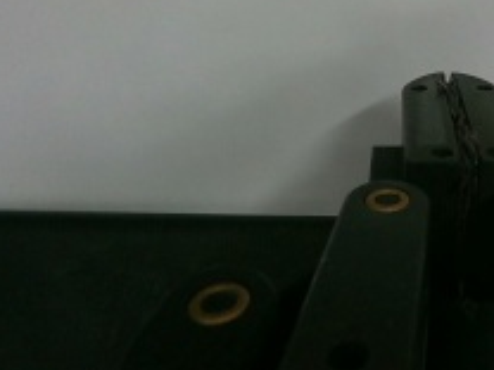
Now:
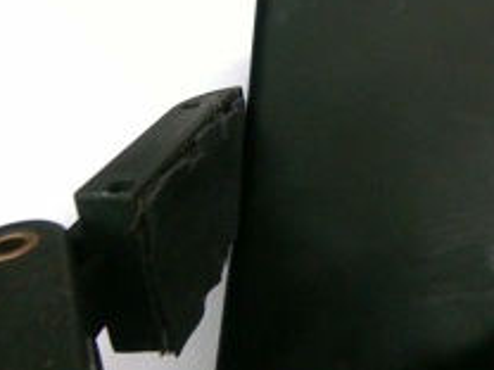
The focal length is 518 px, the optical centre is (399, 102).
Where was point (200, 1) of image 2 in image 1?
out of view
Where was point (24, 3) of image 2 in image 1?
out of view
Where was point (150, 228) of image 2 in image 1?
on the gripper
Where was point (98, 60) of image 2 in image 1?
out of view
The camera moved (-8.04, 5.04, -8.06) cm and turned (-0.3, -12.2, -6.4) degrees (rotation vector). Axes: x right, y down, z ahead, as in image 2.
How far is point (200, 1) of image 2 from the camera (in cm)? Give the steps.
In image 1: out of view, so can't triangulate
Estimated depth ~ 19.7 cm
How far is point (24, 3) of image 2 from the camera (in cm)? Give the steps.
In image 1: out of view, so can't triangulate
Estimated depth ~ 19.9 cm
